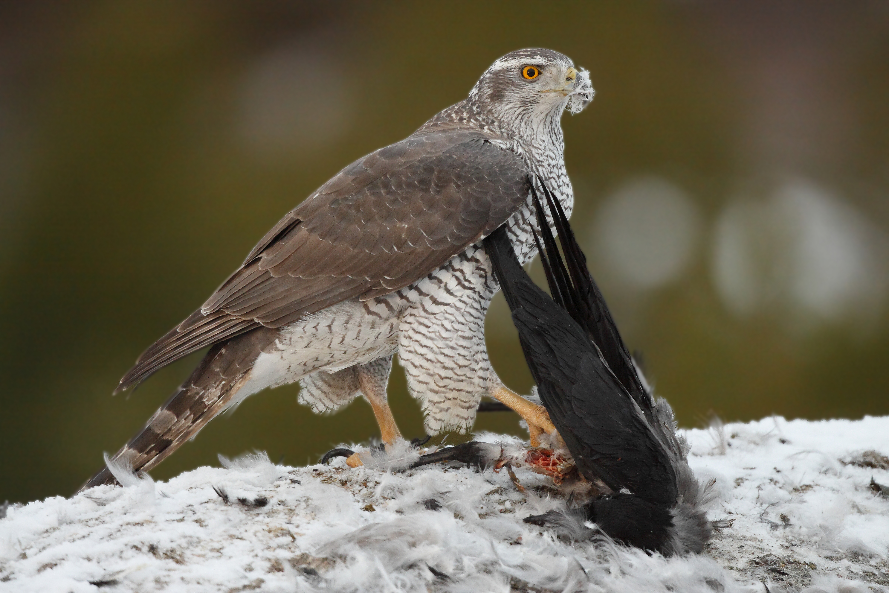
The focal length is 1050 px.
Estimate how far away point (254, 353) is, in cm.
105.5
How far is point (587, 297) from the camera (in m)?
0.951
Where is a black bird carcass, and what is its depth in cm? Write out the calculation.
Pixel: (594, 409)
Endpoints: (500, 228), (655, 550)
Size in the image = √((655 − 500)² + (550 − 228)²) = 357 px
Physical size ≈ 31.0 cm
Distance from the camera = focal length × physical size / size in the image = 1050 × 31.0 / 357 = 91.2 cm
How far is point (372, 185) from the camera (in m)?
1.083
